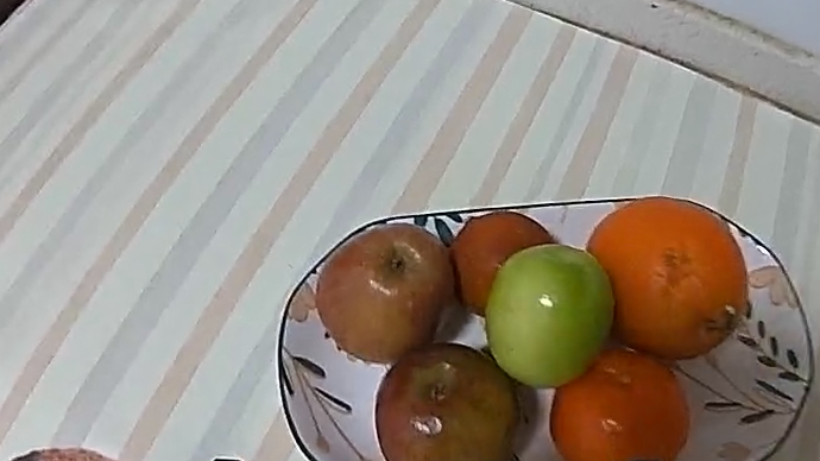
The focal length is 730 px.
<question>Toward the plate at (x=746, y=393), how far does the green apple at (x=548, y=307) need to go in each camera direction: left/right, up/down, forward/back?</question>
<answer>12.0 centimeters to the right / 4.9 centimeters down / 6.9 centimeters forward.</answer>
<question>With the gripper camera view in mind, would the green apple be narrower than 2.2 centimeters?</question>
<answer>No.</answer>
